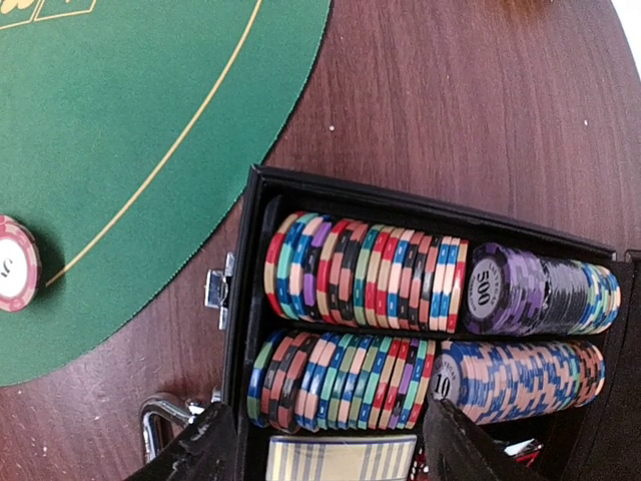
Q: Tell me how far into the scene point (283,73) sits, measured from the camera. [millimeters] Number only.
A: 145
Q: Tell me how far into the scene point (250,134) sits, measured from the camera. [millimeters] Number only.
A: 142
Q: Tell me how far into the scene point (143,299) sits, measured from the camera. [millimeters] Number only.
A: 132
